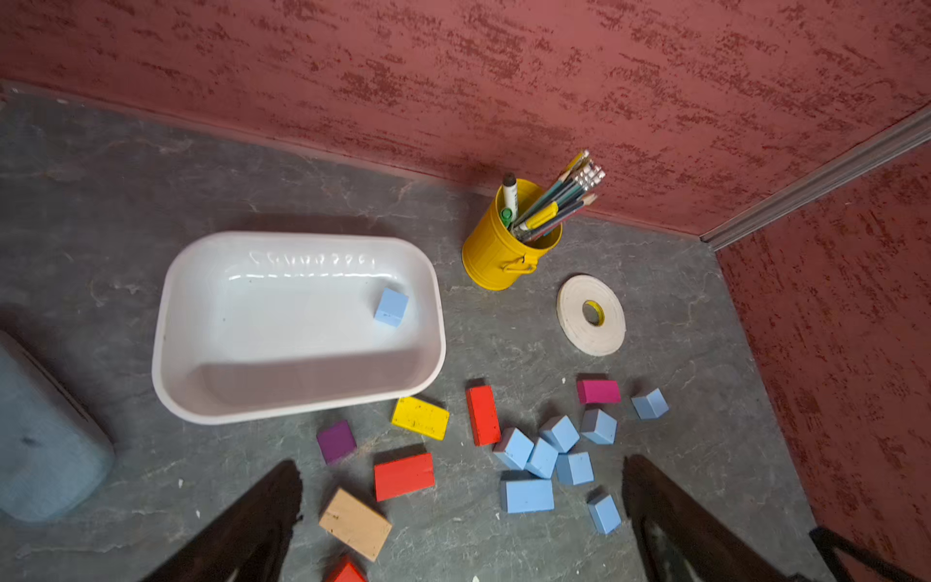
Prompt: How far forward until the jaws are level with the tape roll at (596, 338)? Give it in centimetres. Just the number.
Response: 34.8

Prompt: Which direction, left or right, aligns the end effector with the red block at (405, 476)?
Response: left

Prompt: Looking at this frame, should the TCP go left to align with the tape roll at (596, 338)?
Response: no

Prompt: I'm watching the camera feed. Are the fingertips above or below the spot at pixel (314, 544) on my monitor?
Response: above

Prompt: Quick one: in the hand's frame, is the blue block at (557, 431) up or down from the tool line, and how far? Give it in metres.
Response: 0.234 down

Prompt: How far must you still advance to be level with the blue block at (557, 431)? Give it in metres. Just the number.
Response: 0.216

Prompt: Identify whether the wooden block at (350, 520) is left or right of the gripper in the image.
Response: left

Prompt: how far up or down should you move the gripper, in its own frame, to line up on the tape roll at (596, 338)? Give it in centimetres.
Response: 19.9 down

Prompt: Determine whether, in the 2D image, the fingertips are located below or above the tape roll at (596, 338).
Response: below

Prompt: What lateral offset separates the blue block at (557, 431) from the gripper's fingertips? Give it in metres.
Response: 0.116 right

